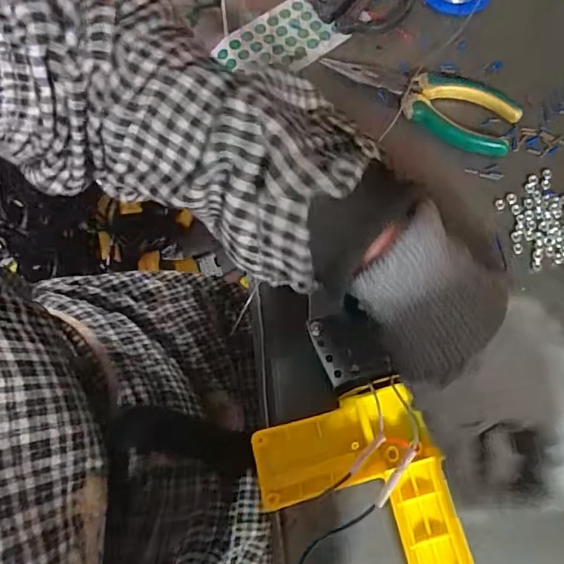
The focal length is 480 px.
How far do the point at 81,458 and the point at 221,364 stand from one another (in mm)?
235

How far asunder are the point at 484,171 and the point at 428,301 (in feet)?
0.651

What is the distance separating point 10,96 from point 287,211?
140 millimetres

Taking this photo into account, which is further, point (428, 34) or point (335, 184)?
point (428, 34)

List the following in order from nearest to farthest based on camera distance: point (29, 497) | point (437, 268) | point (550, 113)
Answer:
point (437, 268) → point (29, 497) → point (550, 113)

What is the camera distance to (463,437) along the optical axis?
0.200m

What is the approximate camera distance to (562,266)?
31.9 cm

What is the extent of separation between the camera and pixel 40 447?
0.732 ft

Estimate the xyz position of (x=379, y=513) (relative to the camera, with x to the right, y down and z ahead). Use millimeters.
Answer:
(59, 135, 290)

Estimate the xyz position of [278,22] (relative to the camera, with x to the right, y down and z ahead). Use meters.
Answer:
(-0.002, -0.219, 0.388)

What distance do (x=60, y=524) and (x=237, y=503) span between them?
248 mm

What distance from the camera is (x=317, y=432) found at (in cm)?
30.6

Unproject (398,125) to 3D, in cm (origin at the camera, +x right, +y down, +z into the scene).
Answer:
(8.9, -12.0, 34.9)

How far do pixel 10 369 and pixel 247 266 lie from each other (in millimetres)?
111

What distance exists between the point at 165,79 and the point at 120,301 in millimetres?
276

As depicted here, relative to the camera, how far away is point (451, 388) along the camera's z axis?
19.0cm

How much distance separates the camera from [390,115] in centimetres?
35.0

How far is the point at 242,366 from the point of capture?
1.602 feet

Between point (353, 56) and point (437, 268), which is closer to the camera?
point (437, 268)

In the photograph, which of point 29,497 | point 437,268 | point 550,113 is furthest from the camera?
point 550,113

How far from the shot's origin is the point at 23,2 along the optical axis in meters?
0.208

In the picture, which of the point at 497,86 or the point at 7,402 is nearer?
the point at 7,402

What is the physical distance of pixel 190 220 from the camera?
1100 millimetres
